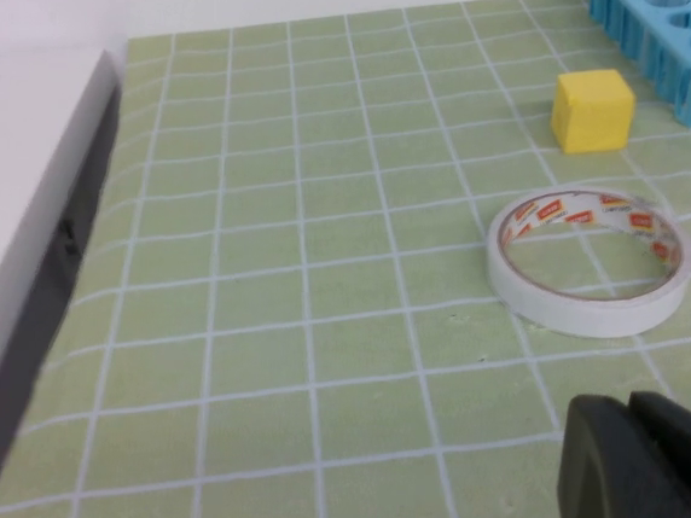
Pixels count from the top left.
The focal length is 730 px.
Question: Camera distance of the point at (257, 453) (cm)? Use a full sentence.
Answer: In camera coordinates, the point at (257, 453) has a depth of 30.8 centimeters.

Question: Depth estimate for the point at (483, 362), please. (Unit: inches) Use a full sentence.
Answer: Looking through the camera, the point at (483, 362) is about 13.1 inches away.

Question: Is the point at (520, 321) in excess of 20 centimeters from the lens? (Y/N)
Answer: Y

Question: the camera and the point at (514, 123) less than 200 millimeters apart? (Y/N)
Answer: N

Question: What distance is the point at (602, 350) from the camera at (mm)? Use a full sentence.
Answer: The point at (602, 350) lies at roughly 332 millimeters from the camera.

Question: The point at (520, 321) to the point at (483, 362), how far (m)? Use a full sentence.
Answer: Measured in 3D, the distance from the point at (520, 321) to the point at (483, 362) is 0.032 meters.

